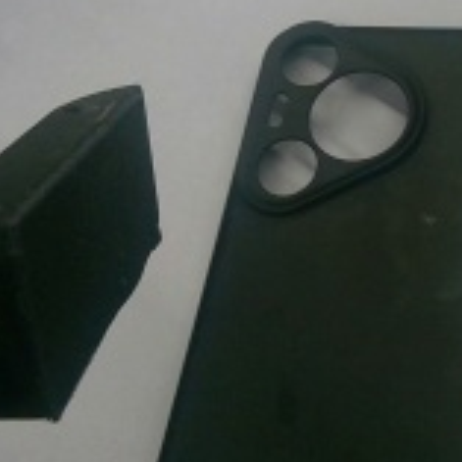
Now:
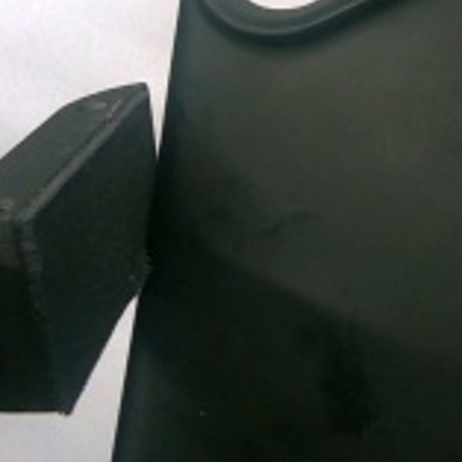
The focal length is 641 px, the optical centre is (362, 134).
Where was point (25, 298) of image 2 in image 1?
on the gripper
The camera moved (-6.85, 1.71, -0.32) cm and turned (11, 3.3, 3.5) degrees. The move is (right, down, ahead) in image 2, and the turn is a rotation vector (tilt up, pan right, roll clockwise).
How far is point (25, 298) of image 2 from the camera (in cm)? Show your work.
Match in image 1: it moves with the camera, so can't triangulate
Depth by eye ~ 6.9 cm
